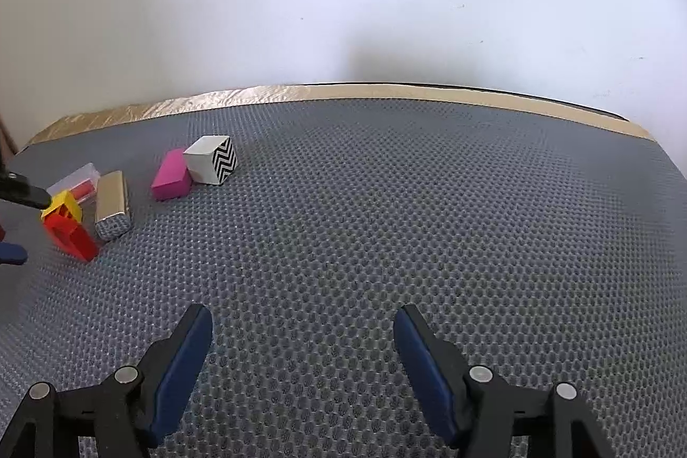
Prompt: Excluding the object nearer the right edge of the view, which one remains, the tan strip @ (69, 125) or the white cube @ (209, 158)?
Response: the tan strip

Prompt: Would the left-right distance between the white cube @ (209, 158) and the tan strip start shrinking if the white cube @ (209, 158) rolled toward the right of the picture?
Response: no

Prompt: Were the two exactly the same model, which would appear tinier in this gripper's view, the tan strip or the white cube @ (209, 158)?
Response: the tan strip

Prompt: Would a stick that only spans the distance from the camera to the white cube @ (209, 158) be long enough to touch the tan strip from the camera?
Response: no

